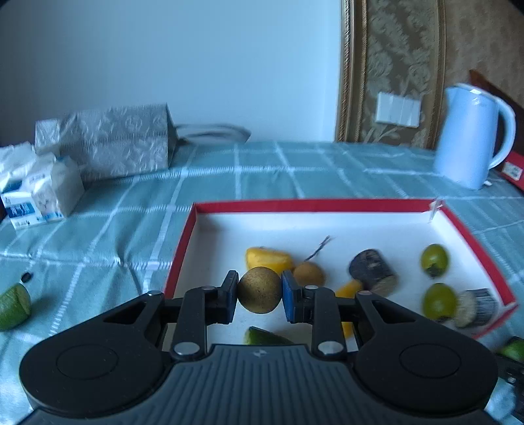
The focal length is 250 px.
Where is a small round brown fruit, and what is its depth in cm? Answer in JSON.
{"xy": [259, 289], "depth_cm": 13.1}
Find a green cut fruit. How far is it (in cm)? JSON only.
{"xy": [255, 335], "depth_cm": 13.4}
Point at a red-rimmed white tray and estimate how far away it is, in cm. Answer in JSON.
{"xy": [219, 232], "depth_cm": 26.3}
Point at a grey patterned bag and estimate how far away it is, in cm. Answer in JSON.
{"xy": [115, 142], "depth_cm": 36.6}
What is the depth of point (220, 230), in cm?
26.4
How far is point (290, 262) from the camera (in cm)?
19.8
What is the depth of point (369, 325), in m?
0.069
